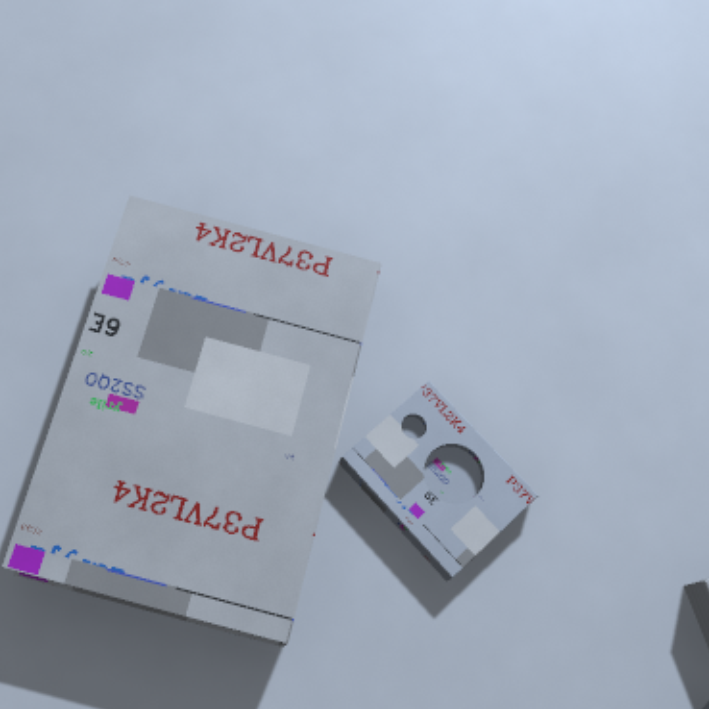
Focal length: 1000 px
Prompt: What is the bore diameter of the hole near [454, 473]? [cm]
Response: 3.1

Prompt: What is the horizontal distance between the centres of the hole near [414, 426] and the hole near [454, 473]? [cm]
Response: 3.1

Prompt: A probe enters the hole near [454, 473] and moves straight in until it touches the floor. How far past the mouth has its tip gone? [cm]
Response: 0.6

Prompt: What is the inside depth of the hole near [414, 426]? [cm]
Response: 0.5

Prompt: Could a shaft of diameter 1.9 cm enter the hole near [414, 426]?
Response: no

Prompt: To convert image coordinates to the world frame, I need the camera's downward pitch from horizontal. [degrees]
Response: 69

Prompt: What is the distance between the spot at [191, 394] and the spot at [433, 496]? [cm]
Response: 12.9

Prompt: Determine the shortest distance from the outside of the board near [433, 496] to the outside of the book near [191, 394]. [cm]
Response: 0.5

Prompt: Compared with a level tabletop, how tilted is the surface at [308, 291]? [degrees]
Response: 0

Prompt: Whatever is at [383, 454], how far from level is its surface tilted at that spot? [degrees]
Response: 0

